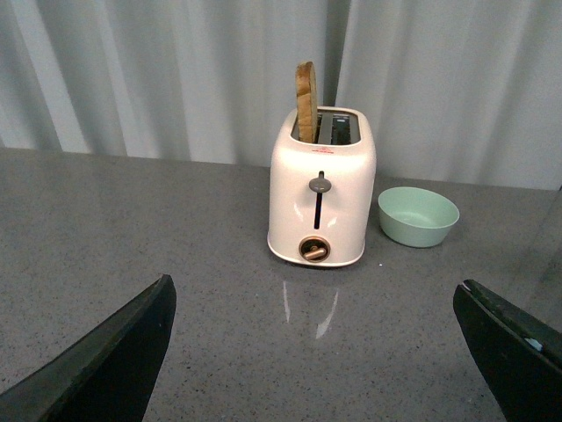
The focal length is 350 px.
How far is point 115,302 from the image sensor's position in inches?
16.52

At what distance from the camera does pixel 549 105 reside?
0.623 m

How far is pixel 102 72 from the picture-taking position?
719mm

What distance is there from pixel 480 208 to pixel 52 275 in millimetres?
694

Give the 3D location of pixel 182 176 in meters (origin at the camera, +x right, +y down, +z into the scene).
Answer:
(-0.207, -0.083, 0.736)

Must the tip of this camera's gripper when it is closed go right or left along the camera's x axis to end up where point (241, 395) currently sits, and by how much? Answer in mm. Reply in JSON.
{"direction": "left", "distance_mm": 45}

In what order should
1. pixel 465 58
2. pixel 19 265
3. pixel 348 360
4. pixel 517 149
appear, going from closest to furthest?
pixel 348 360 → pixel 19 265 → pixel 465 58 → pixel 517 149

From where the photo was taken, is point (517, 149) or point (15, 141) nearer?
point (517, 149)

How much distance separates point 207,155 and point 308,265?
0.419 metres

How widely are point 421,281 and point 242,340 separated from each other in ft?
0.802

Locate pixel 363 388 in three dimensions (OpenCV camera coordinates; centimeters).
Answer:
(7.8, 16.2, 32.9)

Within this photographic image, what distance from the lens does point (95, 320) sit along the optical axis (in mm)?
397

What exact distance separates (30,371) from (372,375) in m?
0.335

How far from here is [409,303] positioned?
42.4 cm

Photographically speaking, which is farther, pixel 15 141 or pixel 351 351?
pixel 15 141

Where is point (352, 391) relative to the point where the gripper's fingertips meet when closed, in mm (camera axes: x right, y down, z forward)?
(58, 142, 223)

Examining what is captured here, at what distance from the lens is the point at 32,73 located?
0.756 meters

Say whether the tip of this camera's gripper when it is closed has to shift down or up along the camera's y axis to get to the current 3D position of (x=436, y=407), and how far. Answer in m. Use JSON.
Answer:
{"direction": "down", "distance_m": 0.151}

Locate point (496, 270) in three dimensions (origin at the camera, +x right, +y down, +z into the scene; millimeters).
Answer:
(298, 75, 479)

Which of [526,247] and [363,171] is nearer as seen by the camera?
[363,171]

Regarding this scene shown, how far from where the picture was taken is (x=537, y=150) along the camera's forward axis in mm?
669

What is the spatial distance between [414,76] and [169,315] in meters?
0.668

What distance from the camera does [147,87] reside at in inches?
28.53

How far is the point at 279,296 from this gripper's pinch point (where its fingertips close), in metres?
0.339

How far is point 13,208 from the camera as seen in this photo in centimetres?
61.3

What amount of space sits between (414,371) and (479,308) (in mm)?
298

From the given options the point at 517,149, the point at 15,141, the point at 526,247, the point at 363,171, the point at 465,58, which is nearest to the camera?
the point at 363,171
